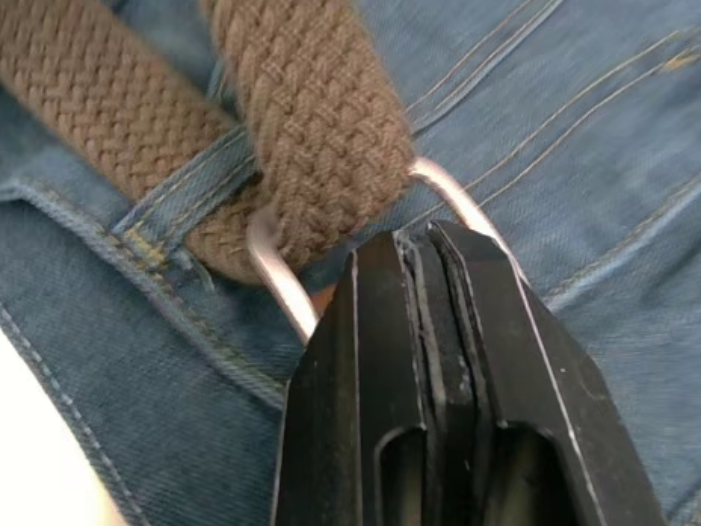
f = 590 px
> What's the z-distance of the surface at 549,77 from the camera?
1) 8.3 centimetres 2) 19.4 centimetres 3) 12.7 centimetres
2
> Compute the depth of the surface at 416,349 in camera coordinates.
1) 6.4 centimetres 2) 3.9 centimetres
1
> Find the depth of the surface at 524,233.
1) 16.2 centimetres 2) 28.2 centimetres 3) 9.3 centimetres
1
> What distance is the surface at 515,286 from the camera at?
1) 12.2 centimetres 2) 7.1 centimetres
2
> How far into the scene is the surface at 37,162, counting from the camera?
1) 9.5 centimetres 2) 16.6 centimetres 3) 28.9 centimetres
2
> How far does the surface at 503,194 lie from the point of view of this shot?
1) 24.6 centimetres 2) 16.8 centimetres
2
> What is the depth value of the surface at 685,289?
1) 30.9 centimetres 2) 60.7 centimetres 3) 15.7 centimetres 4) 8.0 centimetres
3
